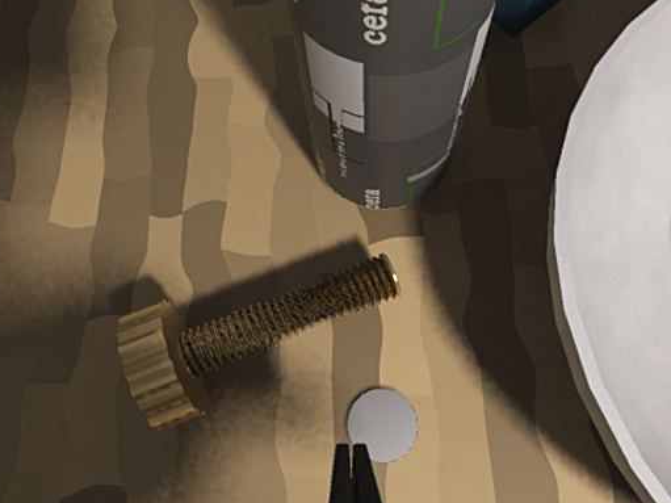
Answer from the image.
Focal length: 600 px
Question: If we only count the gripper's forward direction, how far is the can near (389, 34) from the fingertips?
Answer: 0.018 metres

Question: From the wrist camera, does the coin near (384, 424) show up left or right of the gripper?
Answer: right

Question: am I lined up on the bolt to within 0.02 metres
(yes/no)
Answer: no

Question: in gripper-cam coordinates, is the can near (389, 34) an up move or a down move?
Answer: up

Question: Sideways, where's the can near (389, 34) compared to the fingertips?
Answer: 0.009 metres to the right

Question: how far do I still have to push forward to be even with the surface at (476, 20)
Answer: 0.026 metres

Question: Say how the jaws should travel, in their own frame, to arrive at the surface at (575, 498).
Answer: 0.073 metres to the right; 0.043 metres down; 0.043 metres forward

